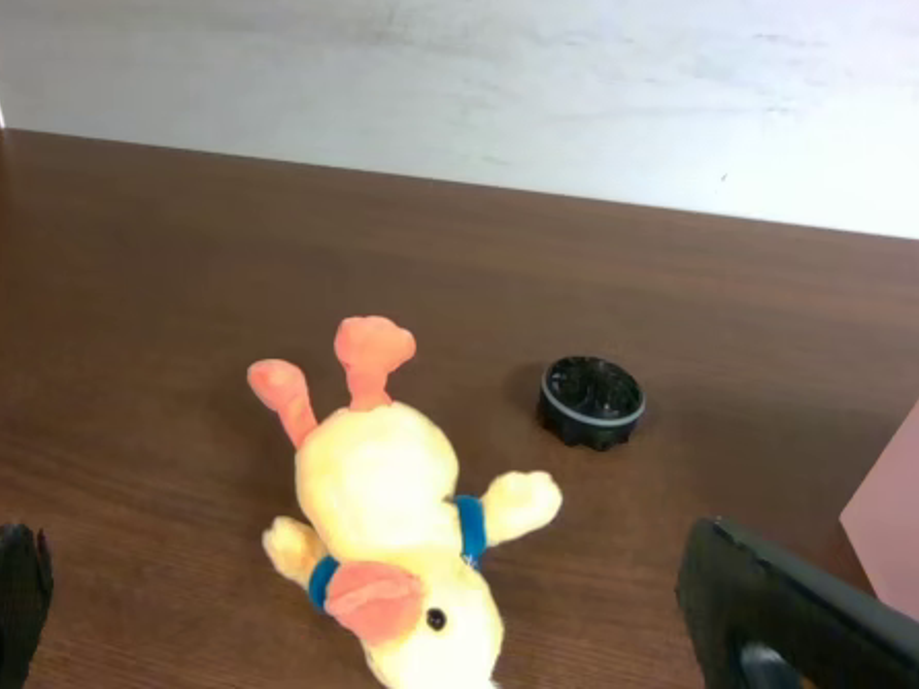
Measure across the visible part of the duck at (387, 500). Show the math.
True size ≈ 14.4 cm
Opposite edges: (253, 366), (498, 611)
Apparent size = √((498 - 253)² + (611 - 366)²) = 346 px
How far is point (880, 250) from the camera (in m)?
0.540
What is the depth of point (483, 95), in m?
0.578
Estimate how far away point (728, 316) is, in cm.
45.3
